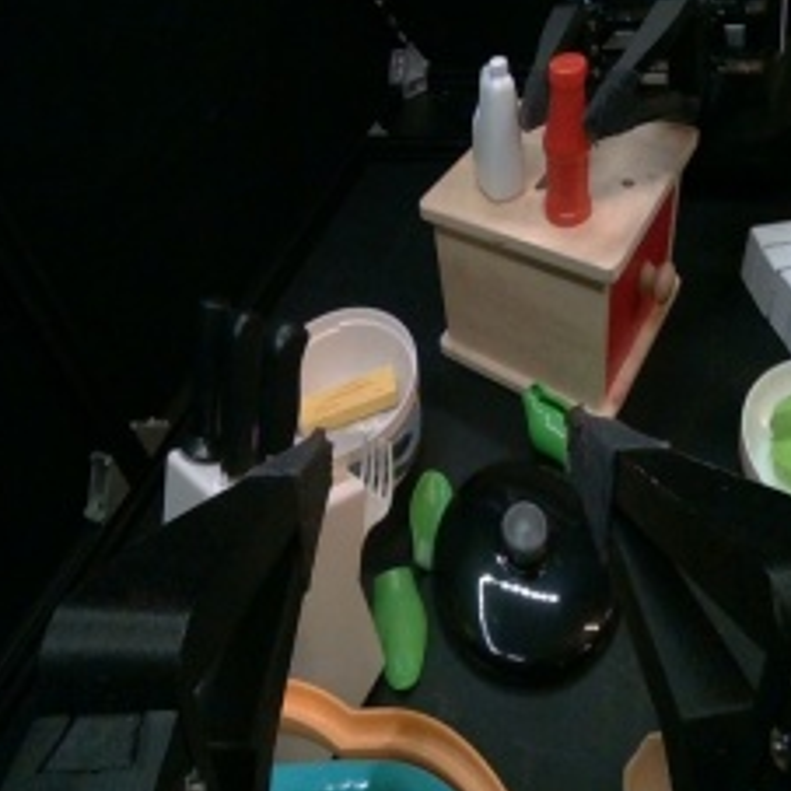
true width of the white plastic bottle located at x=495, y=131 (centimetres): 2.9
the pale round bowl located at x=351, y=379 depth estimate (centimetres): 42.3
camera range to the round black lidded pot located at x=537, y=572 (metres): 0.313
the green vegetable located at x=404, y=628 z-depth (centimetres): 32.2
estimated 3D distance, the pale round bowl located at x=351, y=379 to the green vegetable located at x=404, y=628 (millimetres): 153
